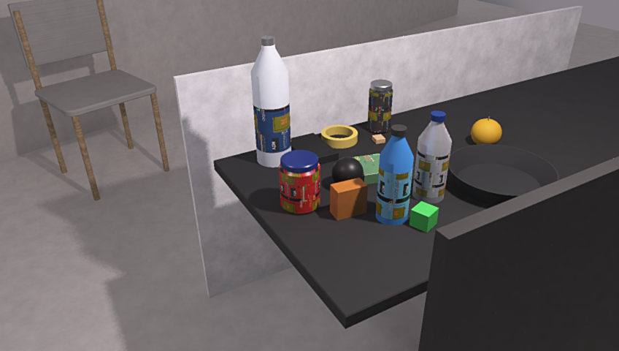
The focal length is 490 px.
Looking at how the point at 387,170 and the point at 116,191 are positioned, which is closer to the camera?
the point at 387,170

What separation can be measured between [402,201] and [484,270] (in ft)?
1.39

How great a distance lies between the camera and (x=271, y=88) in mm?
1121

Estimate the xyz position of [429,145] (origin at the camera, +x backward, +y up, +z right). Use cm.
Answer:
(-100.9, 6.1, 24.8)

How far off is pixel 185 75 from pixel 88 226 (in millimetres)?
1119

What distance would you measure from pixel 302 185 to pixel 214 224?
711 millimetres

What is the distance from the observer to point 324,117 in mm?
1664

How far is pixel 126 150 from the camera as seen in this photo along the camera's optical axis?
278.7 cm

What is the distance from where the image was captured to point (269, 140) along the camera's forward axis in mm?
1187

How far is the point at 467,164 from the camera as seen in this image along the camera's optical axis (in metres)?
1.21

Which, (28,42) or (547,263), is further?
(28,42)

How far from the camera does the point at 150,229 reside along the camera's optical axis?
83.62 inches

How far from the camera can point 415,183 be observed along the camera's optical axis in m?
1.08

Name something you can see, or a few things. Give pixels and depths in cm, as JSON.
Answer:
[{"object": "bottle", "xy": [394, 178], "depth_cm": 95.0}, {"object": "ball", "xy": [347, 170], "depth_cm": 108.6}, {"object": "cube", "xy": [423, 216], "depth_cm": 97.1}, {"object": "jar", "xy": [379, 106], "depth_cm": 133.7}]

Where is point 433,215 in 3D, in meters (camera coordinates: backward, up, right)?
(-0.980, -0.080, 0.249)

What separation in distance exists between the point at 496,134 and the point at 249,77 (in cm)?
71.6

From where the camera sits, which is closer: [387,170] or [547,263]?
[547,263]

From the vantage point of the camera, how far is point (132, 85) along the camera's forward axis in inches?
92.98
